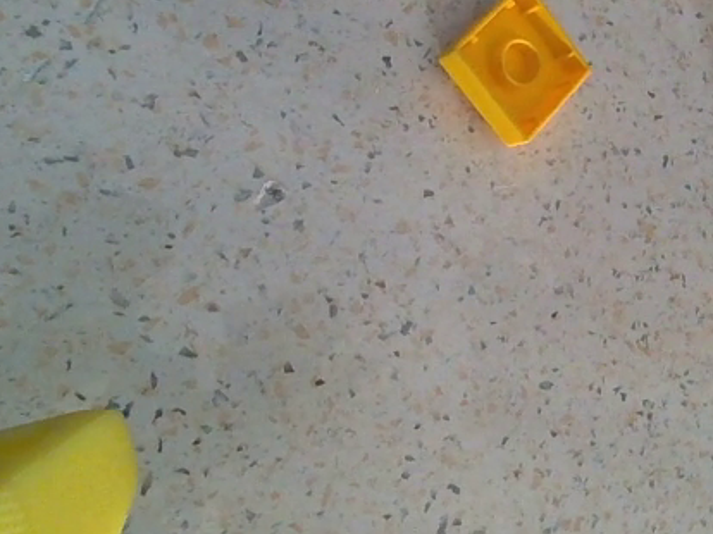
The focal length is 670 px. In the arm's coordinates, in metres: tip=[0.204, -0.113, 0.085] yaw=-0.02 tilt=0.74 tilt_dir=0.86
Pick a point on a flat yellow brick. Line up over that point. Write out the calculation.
Flat yellow brick: pixel (514, 62)
Where the gripper would land: (303, 367)
Gap right in the image ≈ 0.050 m
Gap up in the image ≈ 0.077 m
Image right, in the arm's axes = (cos(yaw), sin(yaw)) = (cos(-0.02), sin(-0.02)) = (1.000, -0.020)
Image up, in the arm's axes = (-sin(yaw), cos(yaw)) = (0.020, 1.000)
Move = gap right × image right + gap up × image up = 0.050 × (1.000, -0.020) + 0.077 × (0.020, 1.000) = (0.052, 0.076) m
Goal = tip + move = (0.204, -0.113) + (0.052, 0.076) = (0.256, -0.037) m
Length of the move = √(0.052² + 0.076²) = 0.092 m
Already lined up (within 0.02 m)? 0.092 ≥ 0.02, so no
